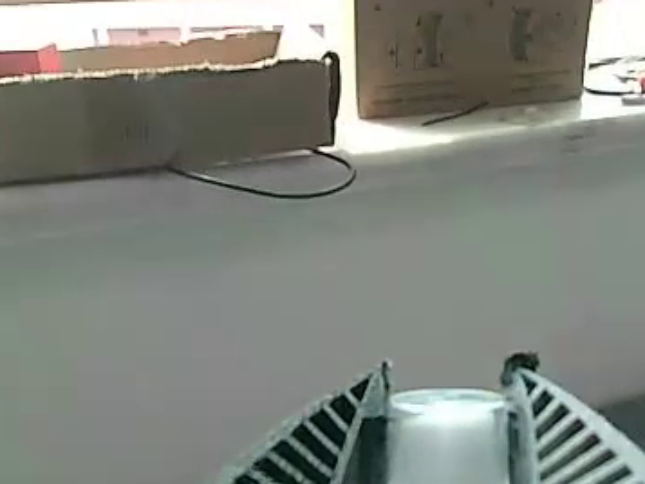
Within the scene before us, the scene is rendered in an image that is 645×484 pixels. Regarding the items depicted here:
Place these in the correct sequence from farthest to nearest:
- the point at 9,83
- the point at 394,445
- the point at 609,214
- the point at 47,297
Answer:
the point at 609,214
the point at 47,297
the point at 9,83
the point at 394,445

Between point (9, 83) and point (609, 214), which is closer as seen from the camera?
point (9, 83)

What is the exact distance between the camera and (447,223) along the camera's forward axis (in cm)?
54.9

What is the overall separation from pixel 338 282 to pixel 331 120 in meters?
0.133

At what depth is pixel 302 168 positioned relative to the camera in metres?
0.450

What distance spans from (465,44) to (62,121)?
0.269 metres

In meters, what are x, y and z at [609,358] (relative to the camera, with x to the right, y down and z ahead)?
(0.236, 0.096, 0.649)

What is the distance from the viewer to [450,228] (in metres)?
0.551

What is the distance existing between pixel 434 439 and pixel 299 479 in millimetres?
26

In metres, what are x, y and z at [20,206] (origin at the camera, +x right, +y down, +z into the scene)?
(-0.144, -0.017, 0.416)

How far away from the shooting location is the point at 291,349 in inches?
20.95

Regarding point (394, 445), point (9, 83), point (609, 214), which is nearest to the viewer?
point (394, 445)

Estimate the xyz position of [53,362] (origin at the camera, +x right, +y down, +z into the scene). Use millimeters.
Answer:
(-149, 67, 477)

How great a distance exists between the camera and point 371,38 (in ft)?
1.729

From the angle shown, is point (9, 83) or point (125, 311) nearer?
point (9, 83)

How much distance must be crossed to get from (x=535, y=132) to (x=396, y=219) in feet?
0.351

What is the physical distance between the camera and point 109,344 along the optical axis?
0.486 m

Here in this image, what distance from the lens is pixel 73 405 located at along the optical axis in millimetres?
489

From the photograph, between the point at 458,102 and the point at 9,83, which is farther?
the point at 458,102

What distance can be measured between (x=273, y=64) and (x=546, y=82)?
0.809ft

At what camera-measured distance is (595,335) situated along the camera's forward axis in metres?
0.634

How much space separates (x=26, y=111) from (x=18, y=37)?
47.6 centimetres

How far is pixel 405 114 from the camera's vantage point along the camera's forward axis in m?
0.552
